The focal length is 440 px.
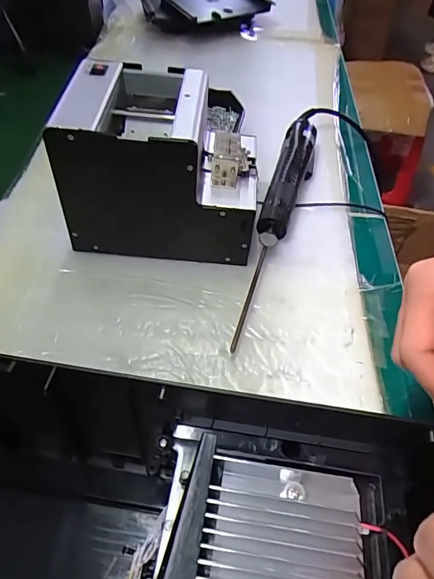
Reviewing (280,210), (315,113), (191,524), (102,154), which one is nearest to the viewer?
(191,524)

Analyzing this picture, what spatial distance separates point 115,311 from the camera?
1.355 ft

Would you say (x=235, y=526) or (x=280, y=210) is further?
(x=280, y=210)

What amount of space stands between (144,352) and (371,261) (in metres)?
0.260

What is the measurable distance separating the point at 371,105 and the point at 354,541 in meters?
1.305

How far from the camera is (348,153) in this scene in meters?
0.620

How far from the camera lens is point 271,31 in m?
0.839

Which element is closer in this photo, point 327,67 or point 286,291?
point 286,291

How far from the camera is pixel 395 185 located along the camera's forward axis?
59.16 inches

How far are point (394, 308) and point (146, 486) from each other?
28.8cm

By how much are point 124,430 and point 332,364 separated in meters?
0.187

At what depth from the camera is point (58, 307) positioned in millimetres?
414

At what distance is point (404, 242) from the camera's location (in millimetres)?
1178

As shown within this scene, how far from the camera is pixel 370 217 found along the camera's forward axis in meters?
0.523

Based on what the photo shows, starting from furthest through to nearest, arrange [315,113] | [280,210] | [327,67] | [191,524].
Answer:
[327,67] > [315,113] > [280,210] > [191,524]

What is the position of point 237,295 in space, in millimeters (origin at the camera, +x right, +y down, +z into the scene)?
(20, 6, 432)

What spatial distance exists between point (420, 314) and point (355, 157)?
43.1cm

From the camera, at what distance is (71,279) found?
1.428 ft

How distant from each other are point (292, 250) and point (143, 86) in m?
0.224

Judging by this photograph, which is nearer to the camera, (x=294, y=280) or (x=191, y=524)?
(x=191, y=524)

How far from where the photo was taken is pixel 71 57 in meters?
0.772

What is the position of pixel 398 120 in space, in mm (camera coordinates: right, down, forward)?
(536, -499, 1301)

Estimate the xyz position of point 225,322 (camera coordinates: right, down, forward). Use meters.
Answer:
(0.008, 0.030, 0.408)
